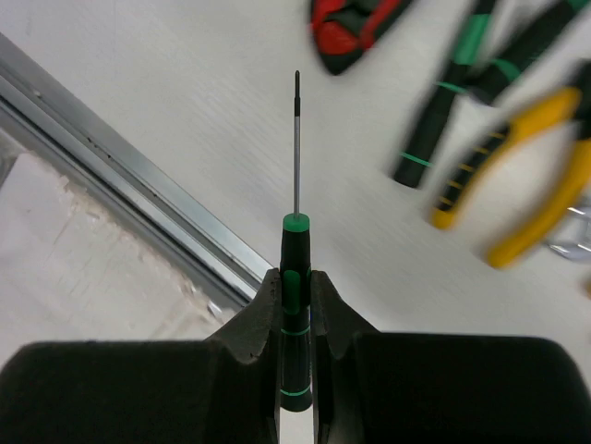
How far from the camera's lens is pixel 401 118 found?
0.586 ft

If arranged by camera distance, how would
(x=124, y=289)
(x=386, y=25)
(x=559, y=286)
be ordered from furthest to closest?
(x=124, y=289) > (x=559, y=286) > (x=386, y=25)

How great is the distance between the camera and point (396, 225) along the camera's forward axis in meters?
0.197

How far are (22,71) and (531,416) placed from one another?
252 mm

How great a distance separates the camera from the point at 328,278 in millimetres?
132

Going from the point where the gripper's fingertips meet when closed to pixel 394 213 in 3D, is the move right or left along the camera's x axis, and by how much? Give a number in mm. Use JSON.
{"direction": "right", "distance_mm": 53}

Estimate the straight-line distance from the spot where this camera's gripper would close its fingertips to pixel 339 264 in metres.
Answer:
0.065

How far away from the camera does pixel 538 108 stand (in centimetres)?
16.3

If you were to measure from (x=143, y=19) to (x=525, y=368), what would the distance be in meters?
0.207

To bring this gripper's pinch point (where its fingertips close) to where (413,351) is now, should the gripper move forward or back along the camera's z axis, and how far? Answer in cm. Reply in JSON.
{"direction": "back", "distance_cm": 11.5}

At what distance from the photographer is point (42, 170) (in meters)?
0.203

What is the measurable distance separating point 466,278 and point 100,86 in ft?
0.738

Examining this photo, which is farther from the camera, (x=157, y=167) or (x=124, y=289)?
(x=124, y=289)

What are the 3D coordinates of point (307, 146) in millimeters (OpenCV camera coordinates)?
(4, -40, 188)

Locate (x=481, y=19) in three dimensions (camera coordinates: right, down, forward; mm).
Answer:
(77, -87, 153)

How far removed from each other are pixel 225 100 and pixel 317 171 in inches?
2.33

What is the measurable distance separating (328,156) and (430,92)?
2.27 inches

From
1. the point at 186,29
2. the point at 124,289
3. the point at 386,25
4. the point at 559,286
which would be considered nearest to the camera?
the point at 386,25

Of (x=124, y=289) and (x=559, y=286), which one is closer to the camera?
(x=559, y=286)

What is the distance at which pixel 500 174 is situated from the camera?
182mm

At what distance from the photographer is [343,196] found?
19.5cm

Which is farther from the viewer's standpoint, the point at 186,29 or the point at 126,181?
the point at 126,181

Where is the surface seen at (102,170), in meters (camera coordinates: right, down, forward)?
(-0.113, -0.031, 0.206)

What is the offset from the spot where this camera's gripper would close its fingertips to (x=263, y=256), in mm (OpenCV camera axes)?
(-19, -5, 64)

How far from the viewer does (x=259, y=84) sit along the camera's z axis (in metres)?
0.180

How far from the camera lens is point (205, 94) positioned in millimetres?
185

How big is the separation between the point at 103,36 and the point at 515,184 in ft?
0.725
